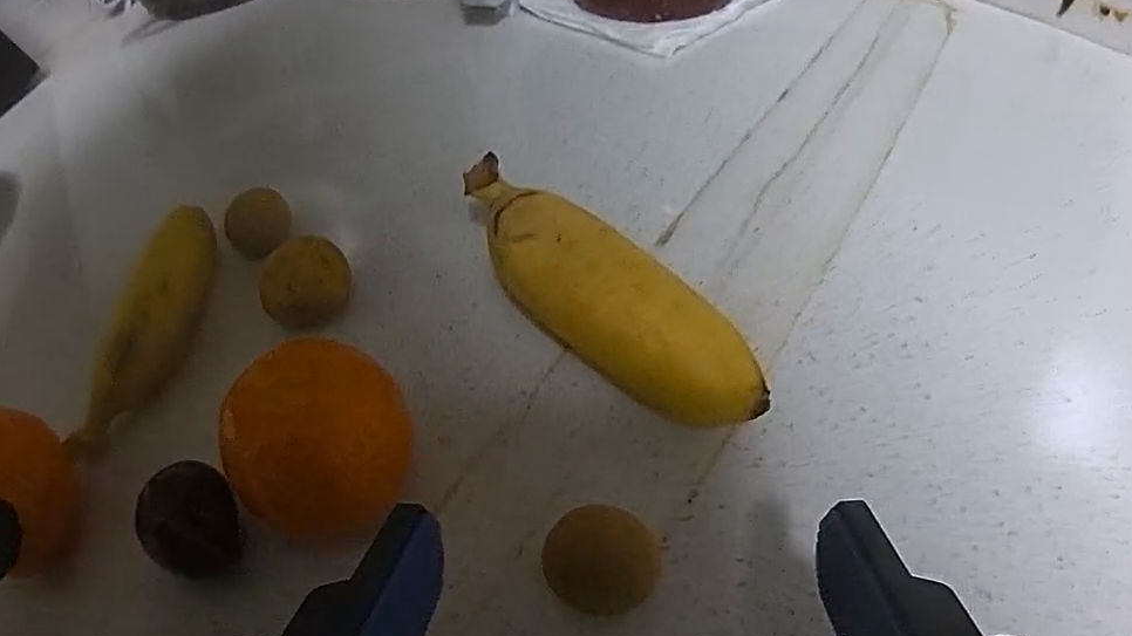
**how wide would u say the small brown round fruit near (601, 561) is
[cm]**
2.4 cm.

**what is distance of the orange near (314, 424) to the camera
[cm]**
14.2 cm.

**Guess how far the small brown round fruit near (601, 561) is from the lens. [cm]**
13.8 cm.

